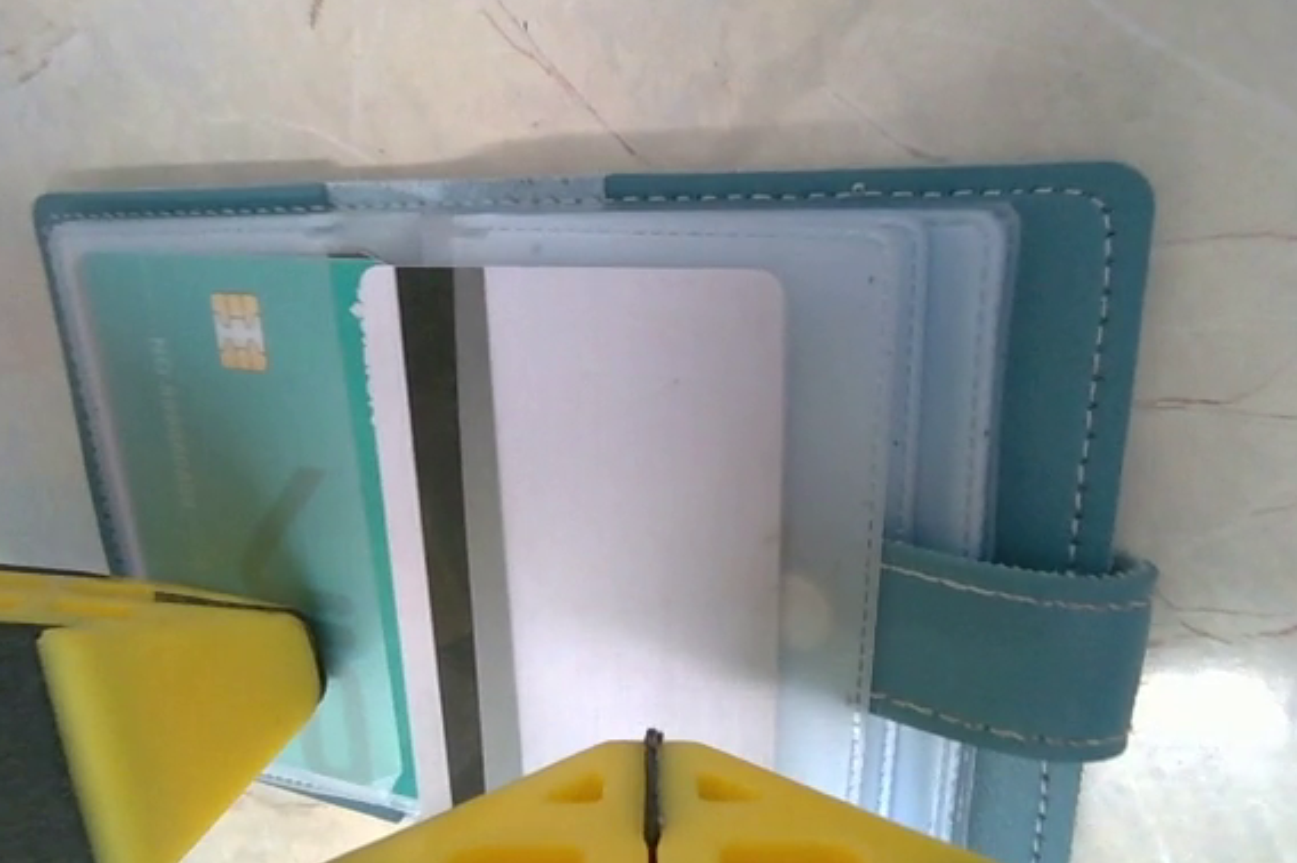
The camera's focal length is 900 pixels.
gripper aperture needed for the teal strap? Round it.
approx. 3 cm
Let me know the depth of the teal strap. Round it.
approx. 9 cm
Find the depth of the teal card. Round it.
approx. 13 cm
